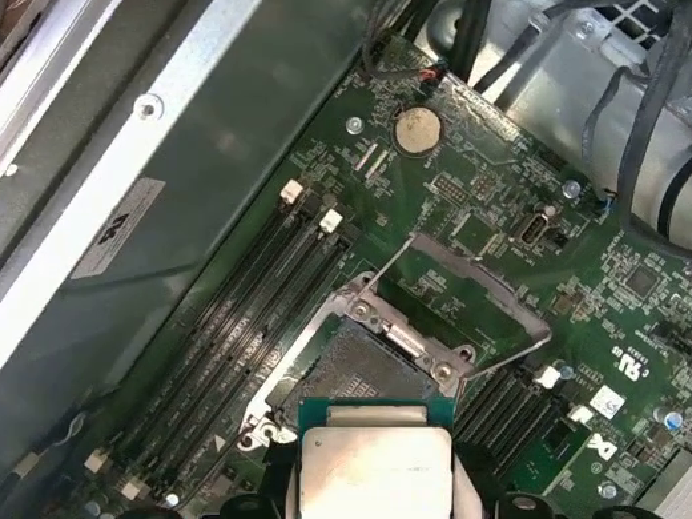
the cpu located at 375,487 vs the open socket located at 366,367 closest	cpu
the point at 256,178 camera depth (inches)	9.0
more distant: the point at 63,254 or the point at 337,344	point at 337,344
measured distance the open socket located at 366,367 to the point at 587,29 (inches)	7.4
